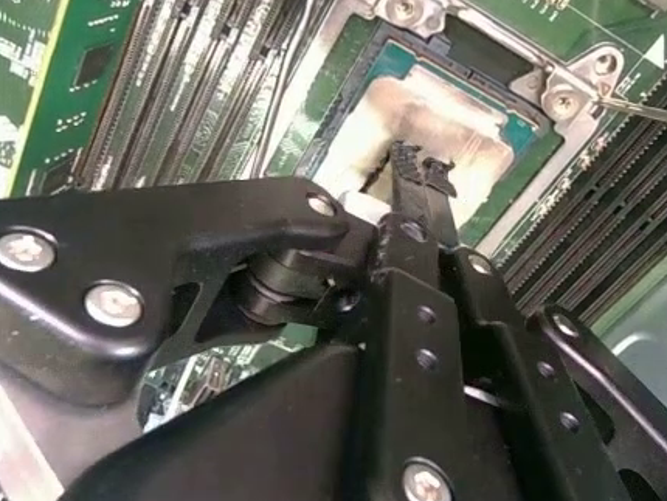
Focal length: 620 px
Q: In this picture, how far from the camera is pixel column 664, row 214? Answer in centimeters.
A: about 17.0 centimetres
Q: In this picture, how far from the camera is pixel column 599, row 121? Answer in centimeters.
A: about 15.7 centimetres
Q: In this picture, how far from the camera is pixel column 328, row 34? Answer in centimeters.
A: about 14.9 centimetres
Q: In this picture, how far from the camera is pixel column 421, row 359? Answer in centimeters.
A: about 8.4 centimetres
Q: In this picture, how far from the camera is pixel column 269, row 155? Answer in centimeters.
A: about 16.9 centimetres
